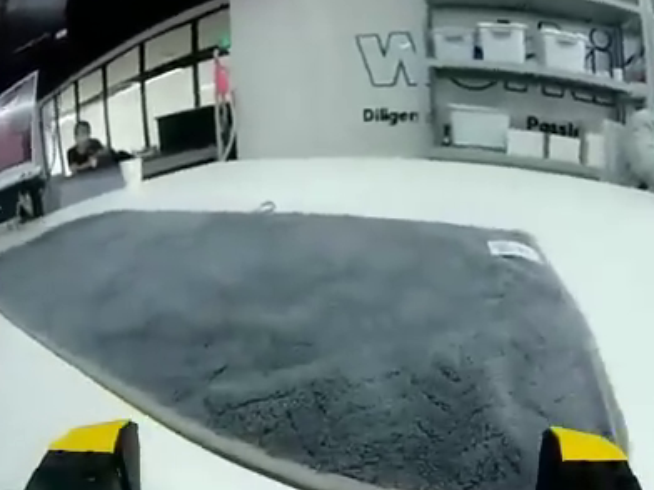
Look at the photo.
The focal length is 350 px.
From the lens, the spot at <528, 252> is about 12in away.
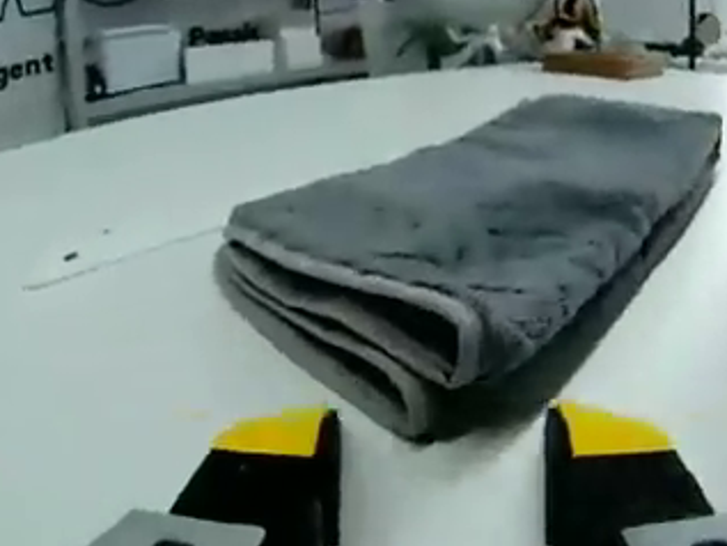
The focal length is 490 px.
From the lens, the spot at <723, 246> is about 8in away.
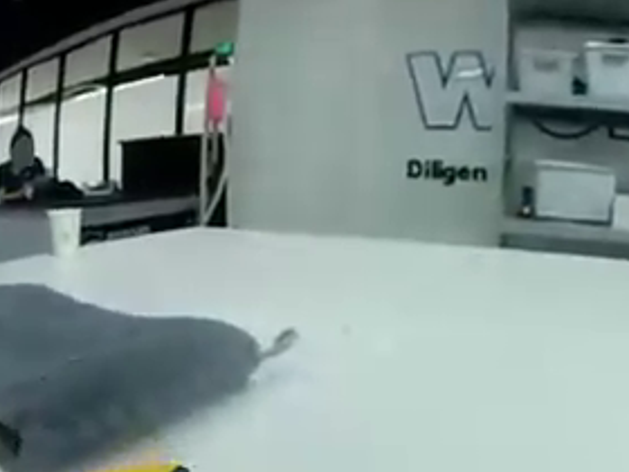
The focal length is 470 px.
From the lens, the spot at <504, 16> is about 70in away.
